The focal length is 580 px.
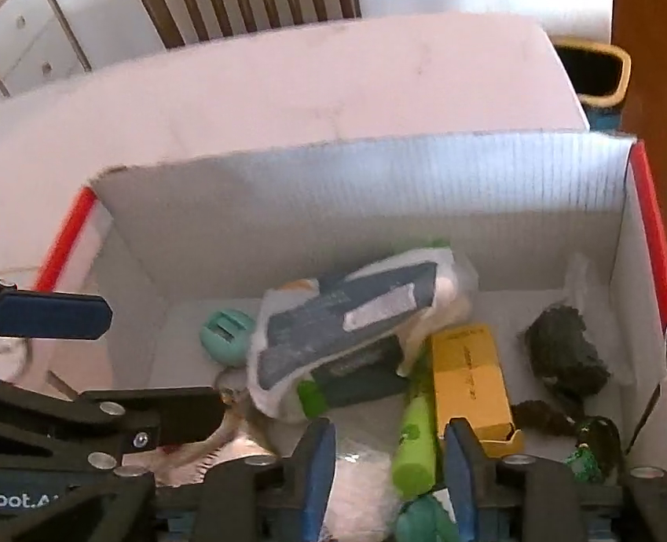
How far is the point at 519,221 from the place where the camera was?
10.87 inches

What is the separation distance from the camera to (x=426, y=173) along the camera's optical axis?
0.876ft

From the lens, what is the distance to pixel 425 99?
1.464 ft

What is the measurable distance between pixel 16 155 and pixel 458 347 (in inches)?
21.30

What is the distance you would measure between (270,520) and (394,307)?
0.16 m

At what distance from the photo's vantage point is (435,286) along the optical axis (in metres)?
0.25

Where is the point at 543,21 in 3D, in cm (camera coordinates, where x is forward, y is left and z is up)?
(120.4, -46.8, 57.9)

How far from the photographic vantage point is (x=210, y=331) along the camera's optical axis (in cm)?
32.9

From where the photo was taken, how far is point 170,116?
1.720 ft

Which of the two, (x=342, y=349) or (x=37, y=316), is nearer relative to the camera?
(x=37, y=316)

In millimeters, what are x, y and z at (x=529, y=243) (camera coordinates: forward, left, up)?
(286, -99, 15)

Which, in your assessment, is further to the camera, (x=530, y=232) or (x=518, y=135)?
(x=530, y=232)

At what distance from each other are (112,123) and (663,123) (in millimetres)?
1442

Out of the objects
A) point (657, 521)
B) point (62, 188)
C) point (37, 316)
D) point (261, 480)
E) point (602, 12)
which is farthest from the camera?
point (602, 12)

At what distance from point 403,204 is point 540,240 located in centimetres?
7.2

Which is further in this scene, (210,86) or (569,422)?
(210,86)

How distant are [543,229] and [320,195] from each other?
0.11 meters

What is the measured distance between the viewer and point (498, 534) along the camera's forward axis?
0.09 m

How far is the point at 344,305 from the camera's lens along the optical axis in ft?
0.91

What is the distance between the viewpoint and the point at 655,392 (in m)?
0.19

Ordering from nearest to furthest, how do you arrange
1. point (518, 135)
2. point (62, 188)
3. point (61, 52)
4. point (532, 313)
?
point (518, 135) < point (532, 313) < point (62, 188) < point (61, 52)

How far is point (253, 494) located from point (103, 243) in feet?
0.86

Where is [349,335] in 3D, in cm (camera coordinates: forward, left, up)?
(25.3, -0.7, -2.8)
